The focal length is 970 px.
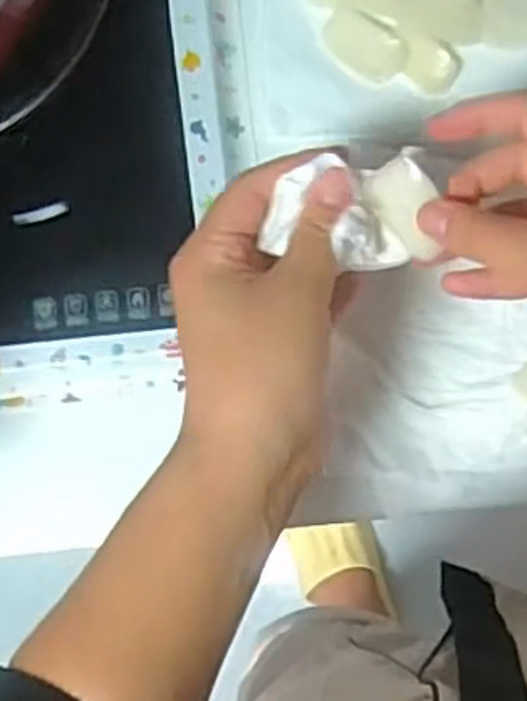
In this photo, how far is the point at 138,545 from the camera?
1.141 feet

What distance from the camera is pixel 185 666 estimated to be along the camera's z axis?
0.34m

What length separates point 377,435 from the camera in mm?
490

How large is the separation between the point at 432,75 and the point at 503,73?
3.8 centimetres

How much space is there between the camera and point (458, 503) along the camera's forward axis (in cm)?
47.8

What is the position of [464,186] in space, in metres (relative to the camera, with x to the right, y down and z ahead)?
(0.084, -0.069, 0.402)

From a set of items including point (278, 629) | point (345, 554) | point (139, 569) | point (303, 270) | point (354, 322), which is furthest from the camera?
point (345, 554)

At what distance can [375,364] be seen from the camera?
19.39 inches

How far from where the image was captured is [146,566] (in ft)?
1.13

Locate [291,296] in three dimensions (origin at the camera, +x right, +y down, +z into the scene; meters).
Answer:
(0.011, -0.021, 0.373)

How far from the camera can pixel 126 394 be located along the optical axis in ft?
1.71

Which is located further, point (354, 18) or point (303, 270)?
point (354, 18)

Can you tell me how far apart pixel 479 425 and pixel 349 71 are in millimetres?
195

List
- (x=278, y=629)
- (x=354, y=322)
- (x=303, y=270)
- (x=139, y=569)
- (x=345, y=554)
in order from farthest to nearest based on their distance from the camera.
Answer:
(x=345, y=554) → (x=278, y=629) → (x=354, y=322) → (x=303, y=270) → (x=139, y=569)

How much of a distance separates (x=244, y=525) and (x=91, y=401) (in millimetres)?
195

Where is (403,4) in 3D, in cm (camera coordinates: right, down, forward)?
(7.0, -17.4, 48.8)

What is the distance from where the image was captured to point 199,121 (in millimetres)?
510

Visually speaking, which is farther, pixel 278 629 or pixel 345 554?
pixel 345 554

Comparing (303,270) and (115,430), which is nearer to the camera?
(303,270)

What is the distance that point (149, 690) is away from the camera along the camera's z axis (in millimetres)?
329

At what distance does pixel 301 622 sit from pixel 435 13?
1.454 feet

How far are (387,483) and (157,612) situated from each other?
0.18 m
